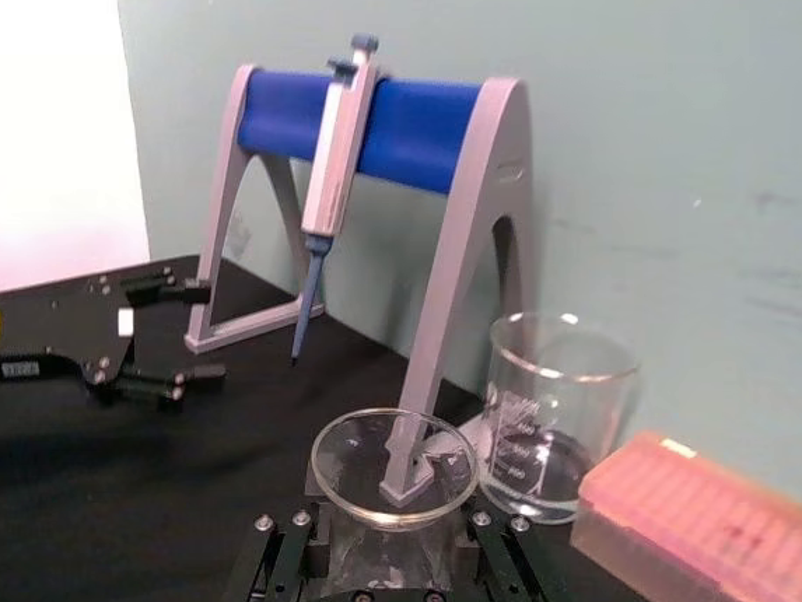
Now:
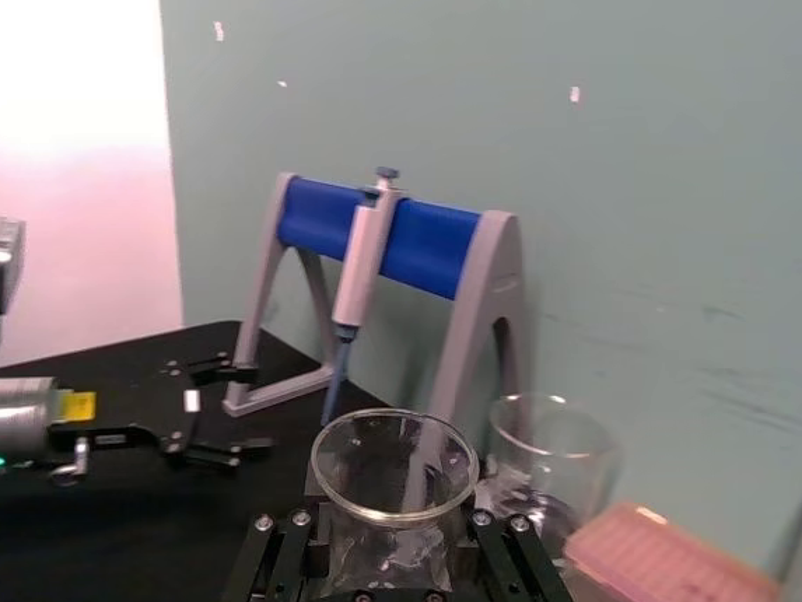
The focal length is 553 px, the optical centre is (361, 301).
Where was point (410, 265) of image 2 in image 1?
[395, 157]
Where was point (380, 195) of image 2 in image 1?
[356, 70]
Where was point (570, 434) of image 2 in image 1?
[582, 358]
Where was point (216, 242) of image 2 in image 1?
[180, 170]
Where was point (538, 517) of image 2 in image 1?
[544, 455]
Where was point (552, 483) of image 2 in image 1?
[561, 418]
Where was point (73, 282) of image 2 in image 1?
[24, 216]
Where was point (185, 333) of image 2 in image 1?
[146, 266]
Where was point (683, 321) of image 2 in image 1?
[727, 215]
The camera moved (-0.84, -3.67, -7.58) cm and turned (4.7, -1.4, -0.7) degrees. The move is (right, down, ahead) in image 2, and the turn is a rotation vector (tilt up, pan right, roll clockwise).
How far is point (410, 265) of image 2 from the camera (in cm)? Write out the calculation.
Same point in image 1: (395, 157)
Lens distortion: small
With the camera's turn undone = (395, 157) rotated by (-4.7, 1.4, 0.7) degrees = (409, 205)
Disparity in y = 205 - 265 = -60 px
Pixels from centre = 205 - 301 = -96 px
Depth = (focal length × move down - pixels from centre × move ahead) / disparity = (553 × (-3.67) - (-96) × (-7.58)) / (-60) = (-2029.51 - 727.68) / (-60) = -2757.19 / (-60) = 46.0 cm
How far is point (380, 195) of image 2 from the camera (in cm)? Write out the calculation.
Same point in image 1: (356, 70)
Lens distortion: small
With the camera's turn undone = (356, 70) rotated by (-4.7, 1.4, 0.7) degrees = (372, 122)
Disparity in y = 122 - 195 = -73 px
Pixels from centre = 122 - 301 = -179 px
Depth = (focal length × move down - pixels from centre × move ahead) / disparity = (553 × (-3.67) - (-179) × (-7.58)) / (-73) = (-2029.51 - 1356.82) / (-73) = -3386.33 / (-73) = 46.4 cm
